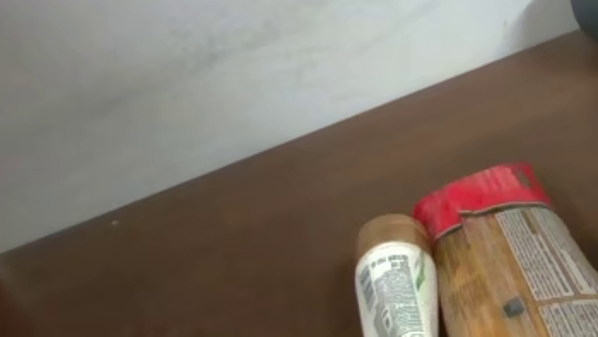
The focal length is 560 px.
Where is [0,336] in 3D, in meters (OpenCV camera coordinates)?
(-0.292, 0.165, 0.554)

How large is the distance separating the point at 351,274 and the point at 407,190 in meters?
0.100

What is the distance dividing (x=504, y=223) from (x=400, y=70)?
0.331 metres

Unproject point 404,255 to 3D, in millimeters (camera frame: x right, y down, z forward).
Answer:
(59, 48, 303)

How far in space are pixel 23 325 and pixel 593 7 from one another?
2.008ft

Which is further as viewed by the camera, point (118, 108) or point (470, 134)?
point (118, 108)

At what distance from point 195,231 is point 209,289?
0.111m

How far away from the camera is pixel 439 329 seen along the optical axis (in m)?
0.298

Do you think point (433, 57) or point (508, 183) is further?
point (433, 57)

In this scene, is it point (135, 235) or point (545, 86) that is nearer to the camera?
point (545, 86)

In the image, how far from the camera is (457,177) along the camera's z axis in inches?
17.41

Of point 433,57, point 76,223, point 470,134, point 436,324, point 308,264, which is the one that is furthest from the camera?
point 76,223

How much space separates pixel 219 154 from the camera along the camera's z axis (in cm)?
67.4

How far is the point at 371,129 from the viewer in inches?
23.05

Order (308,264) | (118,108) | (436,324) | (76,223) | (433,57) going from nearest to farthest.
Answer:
(436,324)
(308,264)
(433,57)
(118,108)
(76,223)

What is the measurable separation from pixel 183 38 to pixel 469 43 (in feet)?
1.003

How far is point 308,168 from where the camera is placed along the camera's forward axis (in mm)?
572

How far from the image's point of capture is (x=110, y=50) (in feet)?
2.037

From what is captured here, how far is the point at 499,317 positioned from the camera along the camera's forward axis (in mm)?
260

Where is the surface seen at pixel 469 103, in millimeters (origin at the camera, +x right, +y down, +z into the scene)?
(168, -64, 540)

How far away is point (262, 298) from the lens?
0.416 metres

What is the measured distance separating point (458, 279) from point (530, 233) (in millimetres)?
47

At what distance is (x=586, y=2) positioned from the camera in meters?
0.492
